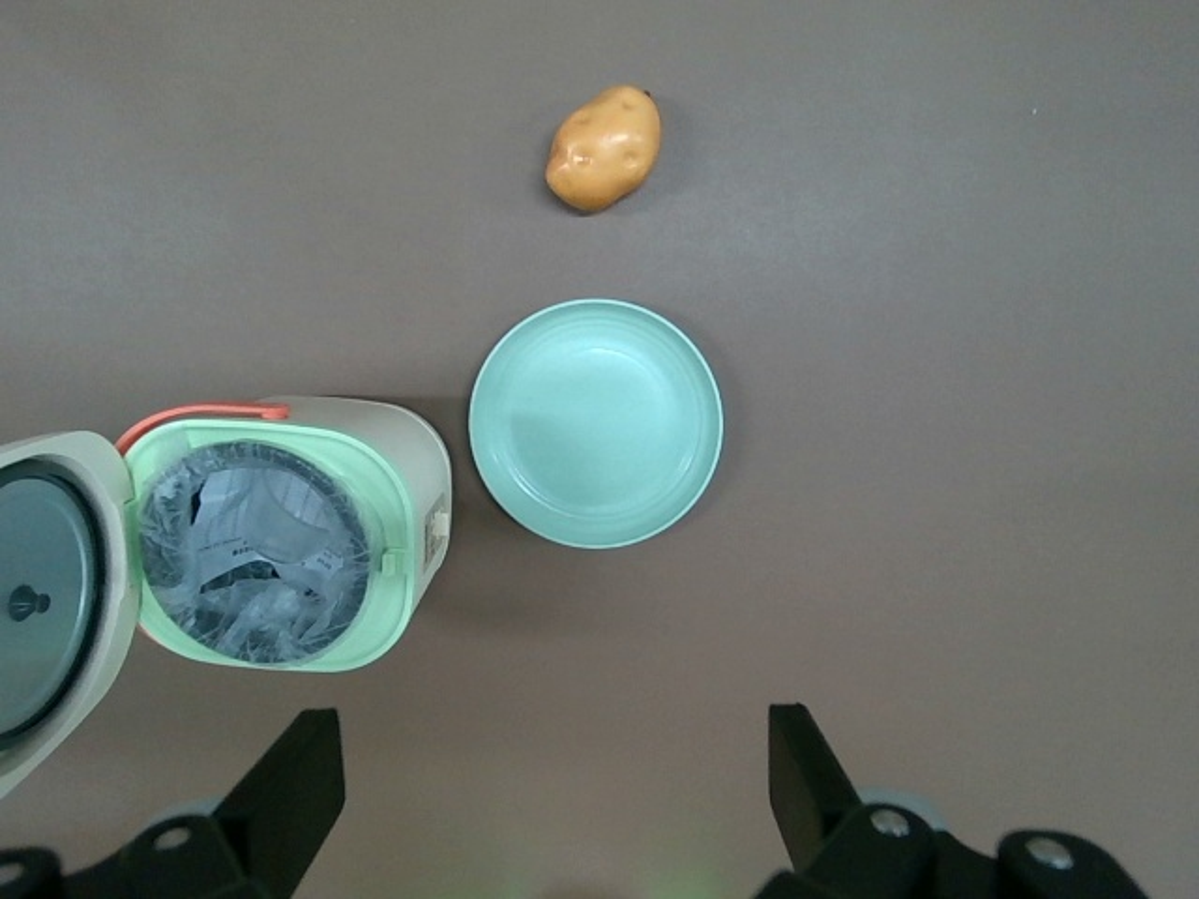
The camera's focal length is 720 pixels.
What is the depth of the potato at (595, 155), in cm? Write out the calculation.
True span: about 9.0 cm
Opposite edges: (551, 186), (658, 113)
Apparent span = sqrt((658 - 551)^2 + (186 - 113)^2) = 130 px
Distance from the camera = focal length * true span / apparent span = 720 * 9.0 / 130 = 49.8 cm
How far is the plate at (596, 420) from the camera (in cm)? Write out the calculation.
True span: about 20.0 cm
Opposite edges: (471, 424), (722, 424)
Apparent span = 722 - 471 = 251 px
Distance from the camera = focal length * true span / apparent span = 720 * 20.0 / 251 = 57.4 cm
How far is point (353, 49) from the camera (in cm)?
53.8
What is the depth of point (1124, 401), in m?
0.584
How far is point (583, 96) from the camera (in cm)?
54.2
